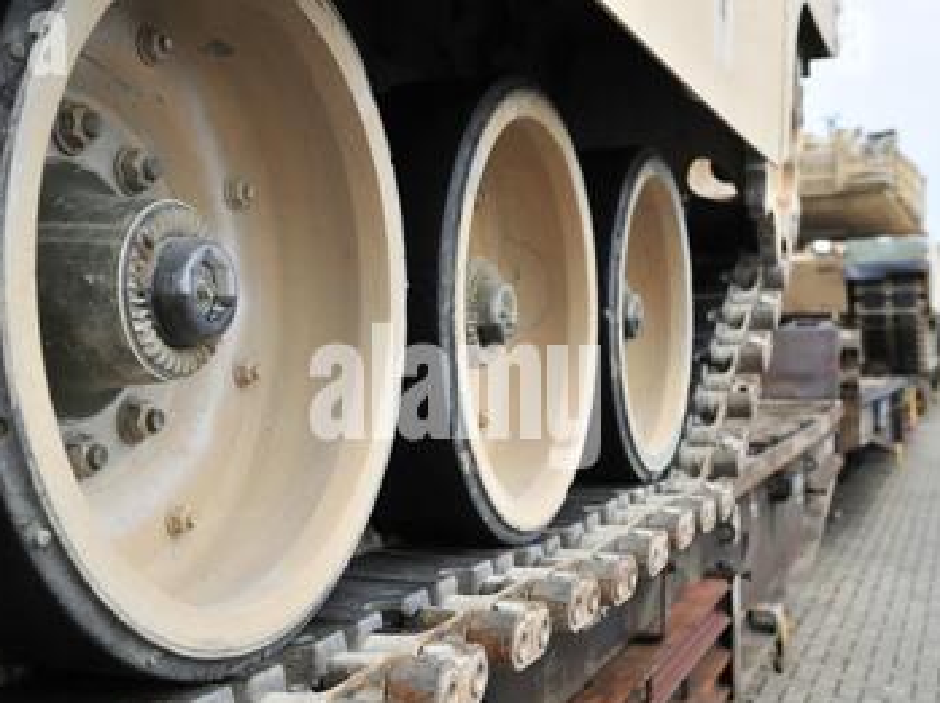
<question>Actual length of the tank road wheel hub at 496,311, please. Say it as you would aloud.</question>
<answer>two feet</answer>
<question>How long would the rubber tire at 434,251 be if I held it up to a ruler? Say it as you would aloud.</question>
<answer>two feet</answer>
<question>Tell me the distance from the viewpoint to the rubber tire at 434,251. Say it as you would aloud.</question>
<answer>nine feet</answer>
